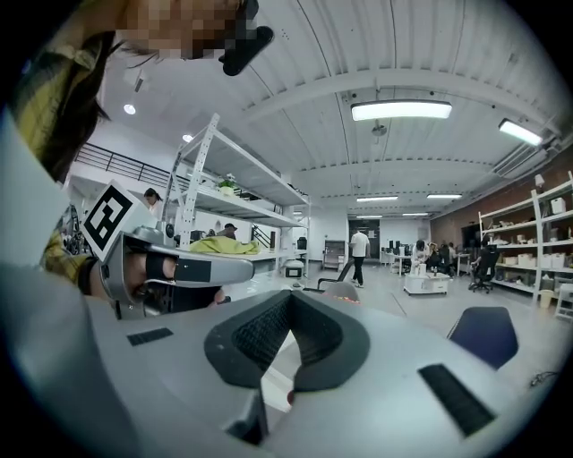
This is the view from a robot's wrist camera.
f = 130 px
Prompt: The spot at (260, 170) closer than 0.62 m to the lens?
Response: Nope

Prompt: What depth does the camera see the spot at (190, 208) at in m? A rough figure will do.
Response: 0.7 m

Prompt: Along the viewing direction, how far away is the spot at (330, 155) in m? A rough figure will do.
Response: 2.6 m

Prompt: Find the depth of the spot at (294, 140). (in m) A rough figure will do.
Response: 2.3 m

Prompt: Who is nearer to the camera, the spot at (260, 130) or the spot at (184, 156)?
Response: The spot at (184, 156)

